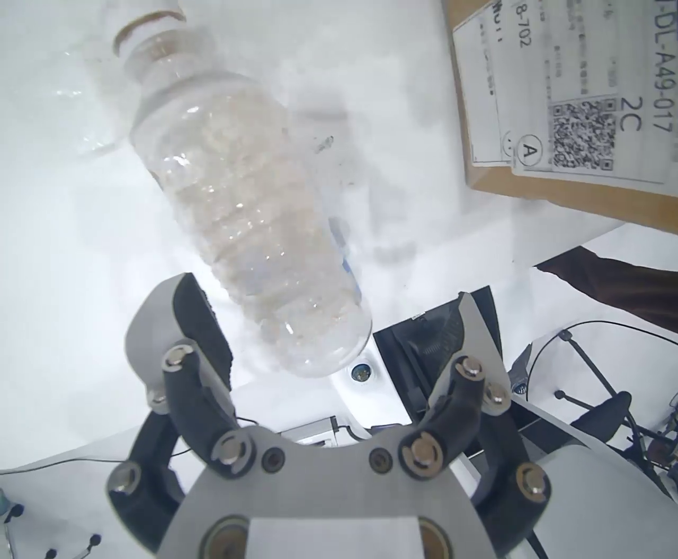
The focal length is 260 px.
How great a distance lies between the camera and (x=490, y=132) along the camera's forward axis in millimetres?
136

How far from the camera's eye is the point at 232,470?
0.055 meters

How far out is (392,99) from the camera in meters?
0.143

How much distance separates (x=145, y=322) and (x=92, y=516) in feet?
6.571

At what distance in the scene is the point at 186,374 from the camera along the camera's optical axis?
0.078m

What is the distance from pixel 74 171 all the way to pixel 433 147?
208 millimetres

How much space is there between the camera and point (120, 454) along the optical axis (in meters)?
1.032

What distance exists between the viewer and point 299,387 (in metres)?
1.068

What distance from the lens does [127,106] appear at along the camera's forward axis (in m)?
0.118

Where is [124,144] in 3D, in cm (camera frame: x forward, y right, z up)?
(12.5, -10.7, 7.1)

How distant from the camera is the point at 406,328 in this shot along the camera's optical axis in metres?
0.689

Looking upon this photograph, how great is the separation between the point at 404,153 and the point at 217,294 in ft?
0.504

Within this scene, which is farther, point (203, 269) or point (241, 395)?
point (241, 395)

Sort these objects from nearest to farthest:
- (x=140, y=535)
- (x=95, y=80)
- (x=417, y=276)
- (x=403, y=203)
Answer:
(x=140, y=535)
(x=95, y=80)
(x=403, y=203)
(x=417, y=276)

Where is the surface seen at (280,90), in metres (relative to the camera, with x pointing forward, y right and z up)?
(0.130, -0.026, 0.101)

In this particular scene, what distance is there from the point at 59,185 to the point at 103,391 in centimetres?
15.4

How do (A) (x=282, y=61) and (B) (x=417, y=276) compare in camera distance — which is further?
(B) (x=417, y=276)

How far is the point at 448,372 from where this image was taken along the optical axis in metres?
0.086

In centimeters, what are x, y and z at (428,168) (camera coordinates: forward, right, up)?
(16.6, 6.6, 7.5)

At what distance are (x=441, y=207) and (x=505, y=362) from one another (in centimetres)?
74.8

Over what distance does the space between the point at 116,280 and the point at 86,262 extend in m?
0.019

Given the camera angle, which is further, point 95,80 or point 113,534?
point 113,534

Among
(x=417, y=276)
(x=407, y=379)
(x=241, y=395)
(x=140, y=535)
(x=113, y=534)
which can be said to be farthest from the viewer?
(x=113, y=534)
